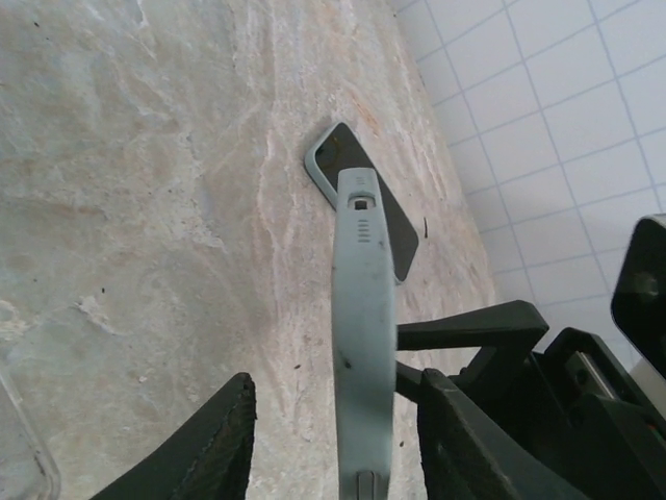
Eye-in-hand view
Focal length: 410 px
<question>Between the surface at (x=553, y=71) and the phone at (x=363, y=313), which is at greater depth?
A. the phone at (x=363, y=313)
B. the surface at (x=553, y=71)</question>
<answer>B</answer>
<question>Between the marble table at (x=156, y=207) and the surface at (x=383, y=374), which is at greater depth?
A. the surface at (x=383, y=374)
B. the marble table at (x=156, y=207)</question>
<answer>B</answer>
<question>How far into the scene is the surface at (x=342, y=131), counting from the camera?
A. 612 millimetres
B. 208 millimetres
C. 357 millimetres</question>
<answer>C</answer>
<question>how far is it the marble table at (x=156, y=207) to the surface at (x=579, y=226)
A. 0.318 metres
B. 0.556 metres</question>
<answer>B</answer>
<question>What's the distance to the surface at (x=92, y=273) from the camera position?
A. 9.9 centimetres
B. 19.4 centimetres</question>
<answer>B</answer>
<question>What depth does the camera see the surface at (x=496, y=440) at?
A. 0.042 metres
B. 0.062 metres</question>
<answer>B</answer>
